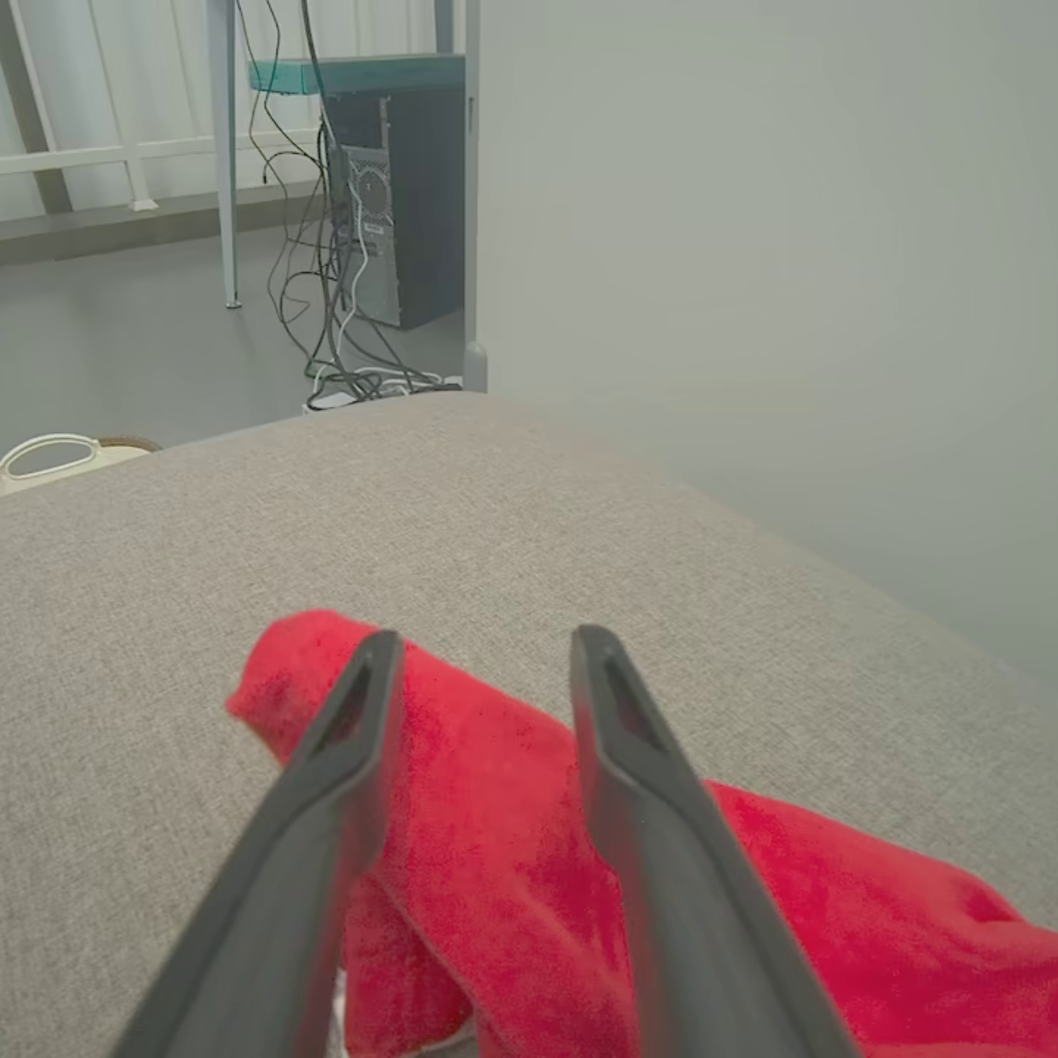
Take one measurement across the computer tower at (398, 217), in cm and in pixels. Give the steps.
Physical size ≈ 43.7 cm
Edge pixels: (394, 91), (403, 328)
Size in pixels = √((403 − 394)² + (328 − 91)²) = 237 px
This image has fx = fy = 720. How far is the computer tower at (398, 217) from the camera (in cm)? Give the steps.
Depth = focal length × physical size ÷ size in pixels = 720 × 43.7 ÷ 237 = 132.8 cm
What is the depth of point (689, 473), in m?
0.727
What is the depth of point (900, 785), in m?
0.237
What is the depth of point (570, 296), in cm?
77.0
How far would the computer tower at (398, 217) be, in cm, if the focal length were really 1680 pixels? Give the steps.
Depth = focal length × physical size ÷ size in pixels = 1680 × 43.7 ÷ 237 = 309.8 cm
